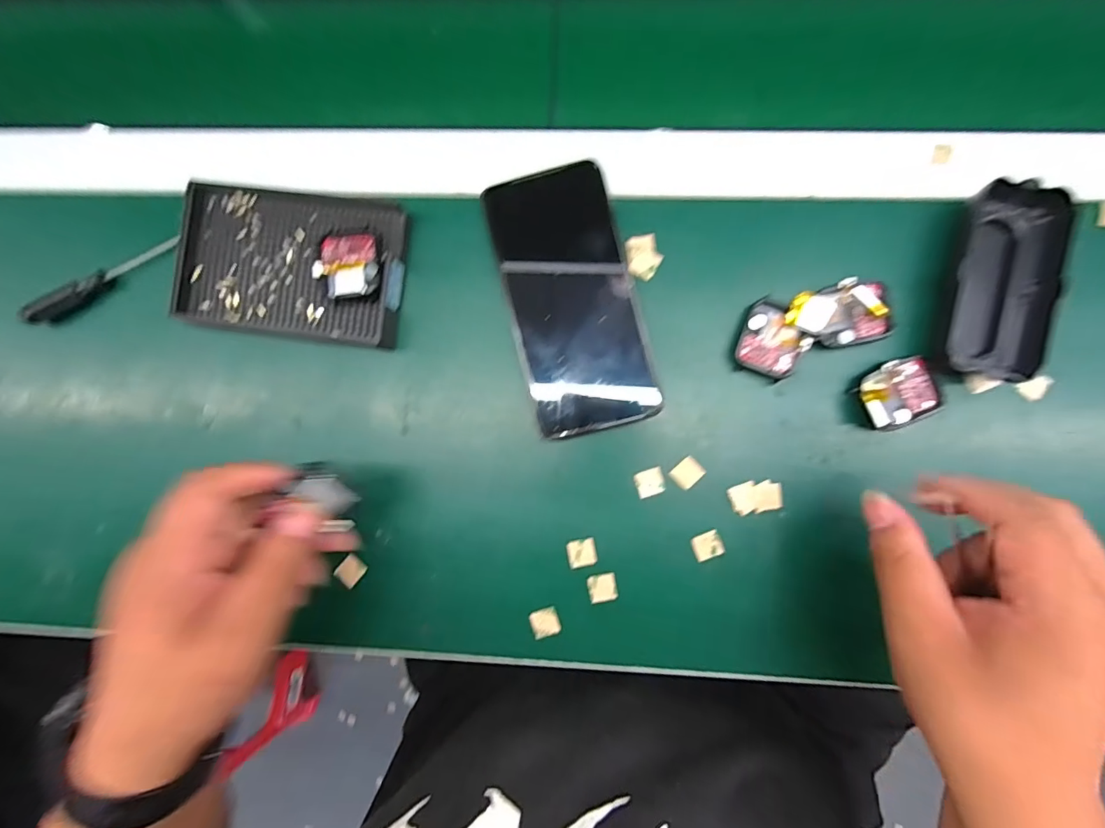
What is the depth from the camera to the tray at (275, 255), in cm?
30.0
